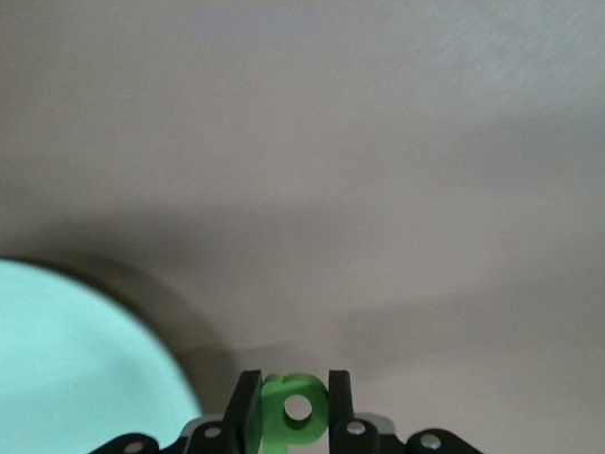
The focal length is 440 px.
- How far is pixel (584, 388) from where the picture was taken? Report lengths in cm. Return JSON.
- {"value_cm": 21.3}
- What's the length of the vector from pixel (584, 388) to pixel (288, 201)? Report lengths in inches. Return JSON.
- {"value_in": 7.0}
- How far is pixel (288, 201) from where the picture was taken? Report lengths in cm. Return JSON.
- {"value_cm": 20.5}
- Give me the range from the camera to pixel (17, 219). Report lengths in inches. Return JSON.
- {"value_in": 8.4}
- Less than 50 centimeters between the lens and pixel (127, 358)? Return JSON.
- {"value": true}
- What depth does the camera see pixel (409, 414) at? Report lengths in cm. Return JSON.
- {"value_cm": 22.1}
